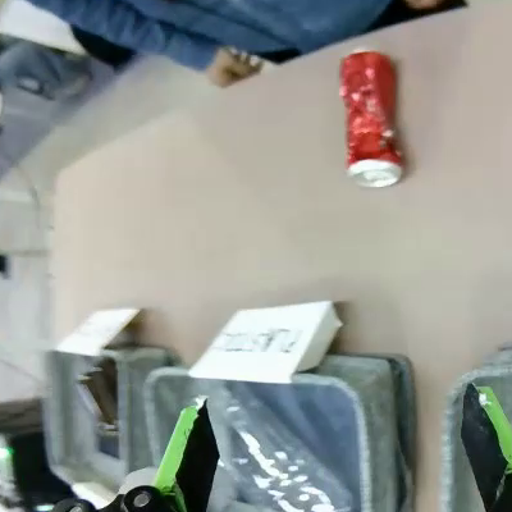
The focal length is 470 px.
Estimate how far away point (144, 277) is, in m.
0.67
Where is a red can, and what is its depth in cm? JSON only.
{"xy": [368, 73], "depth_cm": 40.8}
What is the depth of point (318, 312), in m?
0.44
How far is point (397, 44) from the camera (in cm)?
44.0
